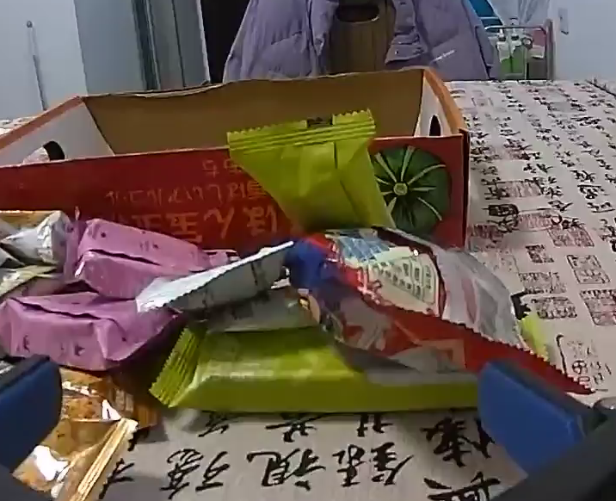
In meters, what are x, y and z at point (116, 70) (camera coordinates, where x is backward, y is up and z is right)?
(-3.225, 0.959, -1.020)

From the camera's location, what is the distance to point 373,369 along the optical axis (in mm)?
229

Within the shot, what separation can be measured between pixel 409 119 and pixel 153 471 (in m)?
0.412

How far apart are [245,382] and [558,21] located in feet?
6.738

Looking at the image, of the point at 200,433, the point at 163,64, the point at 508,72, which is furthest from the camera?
the point at 163,64

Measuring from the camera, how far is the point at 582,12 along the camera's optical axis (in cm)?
167.9

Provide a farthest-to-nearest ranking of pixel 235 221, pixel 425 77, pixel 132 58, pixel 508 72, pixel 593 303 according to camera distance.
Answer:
pixel 132 58 → pixel 508 72 → pixel 425 77 → pixel 235 221 → pixel 593 303

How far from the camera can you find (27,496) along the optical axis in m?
0.063

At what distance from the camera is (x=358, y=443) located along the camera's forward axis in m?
0.225

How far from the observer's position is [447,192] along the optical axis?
0.349 meters

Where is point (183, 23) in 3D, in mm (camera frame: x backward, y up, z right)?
(-4418, 1653, -901)

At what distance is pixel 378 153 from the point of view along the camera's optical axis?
34.0cm

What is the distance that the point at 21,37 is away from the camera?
2.729 metres

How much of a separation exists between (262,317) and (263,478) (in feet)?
0.227

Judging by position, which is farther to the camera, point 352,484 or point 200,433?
point 200,433

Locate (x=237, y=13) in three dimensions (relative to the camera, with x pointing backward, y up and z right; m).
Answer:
(-4.697, 1.828, -0.539)

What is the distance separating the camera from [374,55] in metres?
1.332

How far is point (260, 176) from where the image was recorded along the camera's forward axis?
252 mm

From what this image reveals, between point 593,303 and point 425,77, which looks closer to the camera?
point 593,303

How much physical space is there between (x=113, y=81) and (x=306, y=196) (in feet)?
10.571

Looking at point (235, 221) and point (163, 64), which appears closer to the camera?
point (235, 221)

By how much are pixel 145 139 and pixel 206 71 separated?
4581mm

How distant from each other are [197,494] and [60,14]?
2.959 m
